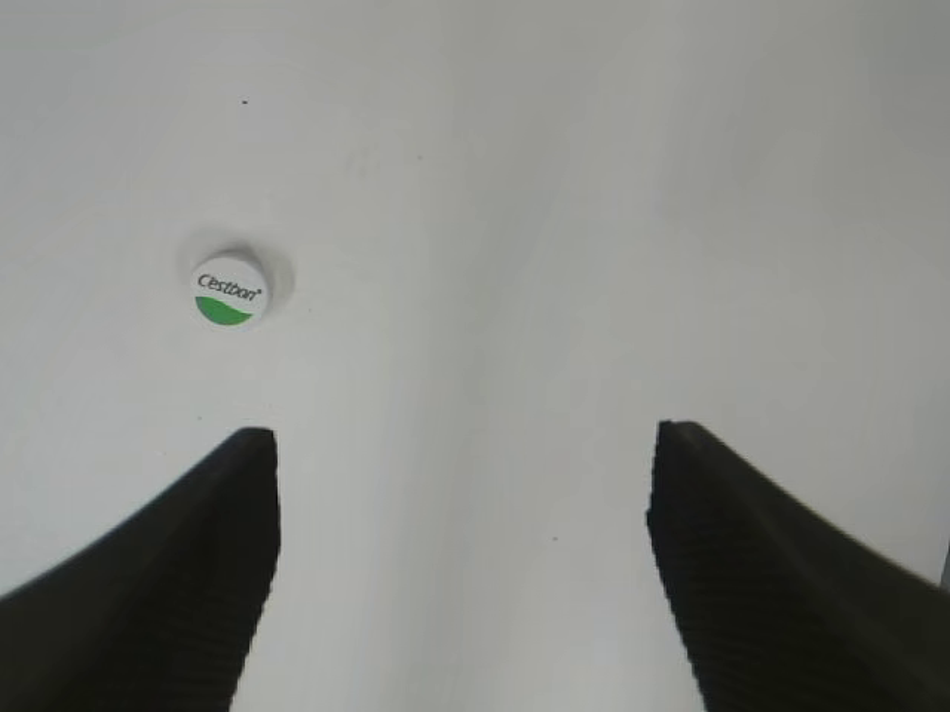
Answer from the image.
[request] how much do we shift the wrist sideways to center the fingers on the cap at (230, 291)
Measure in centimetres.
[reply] Left by 9.2cm
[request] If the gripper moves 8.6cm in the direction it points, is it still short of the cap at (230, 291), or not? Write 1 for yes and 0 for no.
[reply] 1
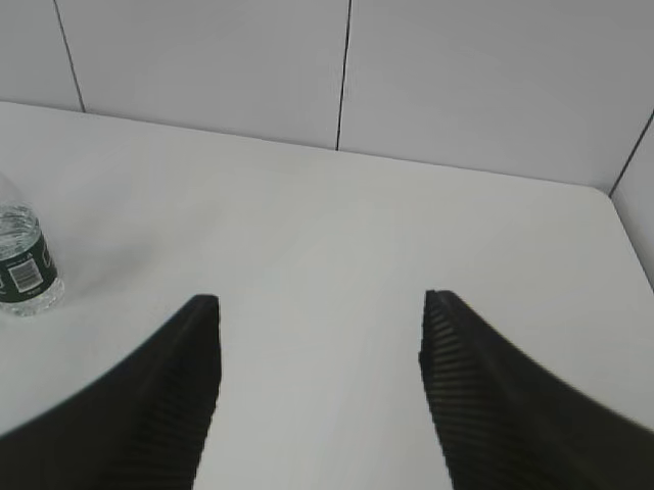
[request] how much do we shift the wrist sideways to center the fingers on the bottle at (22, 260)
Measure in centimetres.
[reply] Left by 25.8cm
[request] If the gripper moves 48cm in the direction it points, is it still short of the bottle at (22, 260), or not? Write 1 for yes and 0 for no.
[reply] 0
